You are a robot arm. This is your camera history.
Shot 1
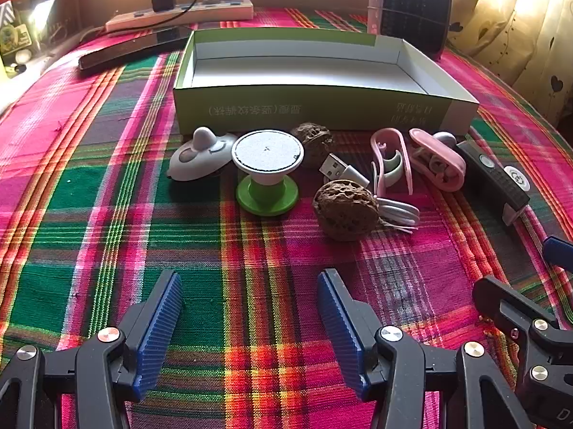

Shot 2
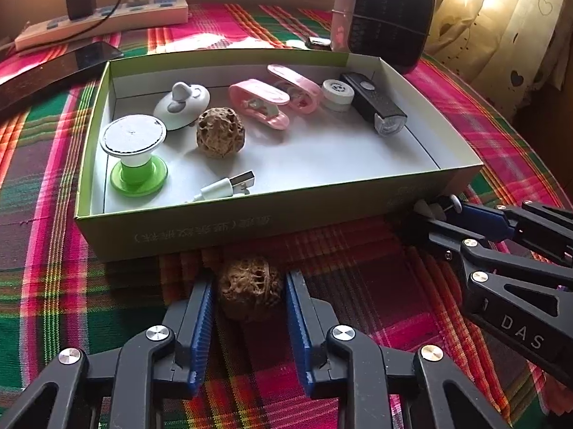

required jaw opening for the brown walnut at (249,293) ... 0.025 m
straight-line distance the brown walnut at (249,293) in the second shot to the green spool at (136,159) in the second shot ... 0.085 m
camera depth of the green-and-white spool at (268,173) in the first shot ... 0.128 m
